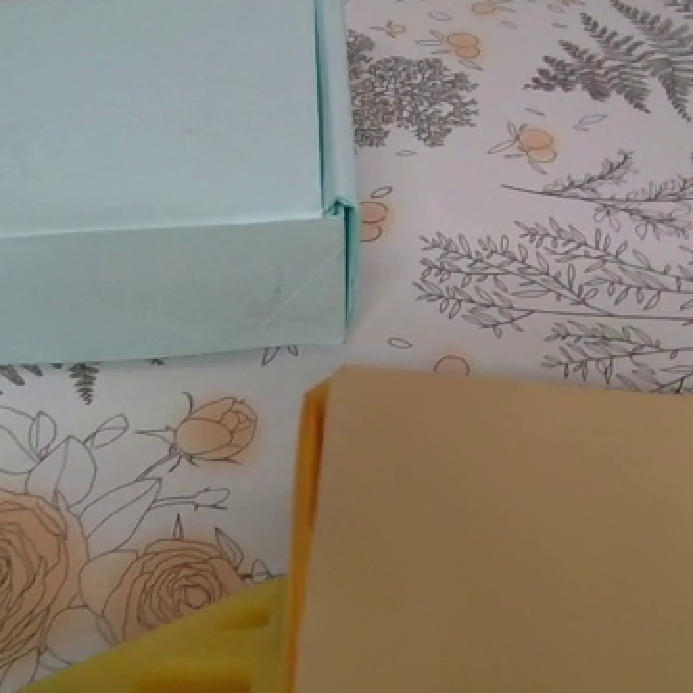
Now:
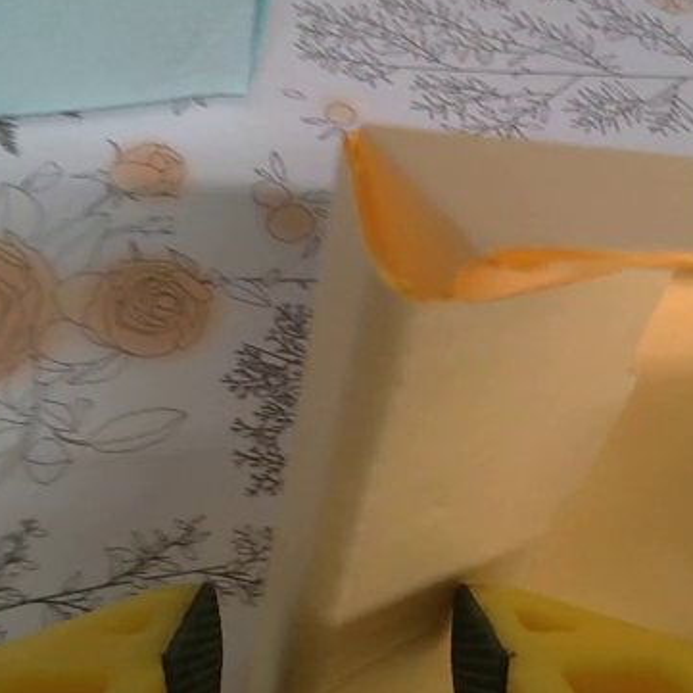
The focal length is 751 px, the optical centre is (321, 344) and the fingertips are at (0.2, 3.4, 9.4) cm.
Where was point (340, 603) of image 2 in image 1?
out of view
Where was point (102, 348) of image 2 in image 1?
[111, 647]
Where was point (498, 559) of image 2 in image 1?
out of view
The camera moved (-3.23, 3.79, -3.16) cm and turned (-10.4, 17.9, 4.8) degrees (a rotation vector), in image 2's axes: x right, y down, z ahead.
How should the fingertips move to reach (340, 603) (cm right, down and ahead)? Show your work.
Same point in image 1: out of view, so can't triangulate
Depth ≈ 8.3 cm
Right of the camera = (x - centre x) × depth / focal length = (340 - 321) × 8.3 / 751 = 0.2 cm
Down from the camera = (y - centre y) × depth / focal length = (603 - 344) × 8.3 / 751 = 2.9 cm
Offset = (right, down, depth) - fingertips = (0.2, 2.9, 8.3) - (0.2, 3.4, 9.4) = (0.0, -0.5, -1.1) cm
If I closed now, would that point be between the fingertips? yes
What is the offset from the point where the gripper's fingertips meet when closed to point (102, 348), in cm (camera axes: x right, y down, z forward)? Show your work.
Same point in image 1: (111, 647)
Lens distortion: small
Without the rotation = (111, 647) rotated by (10.4, -17.9, -4.8) degrees = (-129, 556)
Shift in x = -129 - 102 = -231 px
Pixels from centre = -129 - 321 = -450 px
Depth = (focal length × move right - pixels from centre × move ahead) / shift = (751 × (-3.23) - (-450) × (-3.16)) / (-231) = (-2425.73 - 1422) / (-231) = -3847.73 / (-231) = 16.7 cm
Right of the camera = (x - centre x) × depth / focal length = (102 - 321) × 16.7 / 751 = -4.9 cm
Down from the camera = (y - centre y) × depth / focal length = (348 - 344) × 16.7 / 751 = 0.1 cm
Offset = (right, down, depth) - fingertips = (-4.9, 0.1, 16.7) - (0.2, 3.4, 9.4) = (-5.1, -3.3, 7.3) cm
If I closed now, would that point be between the fingertips? no
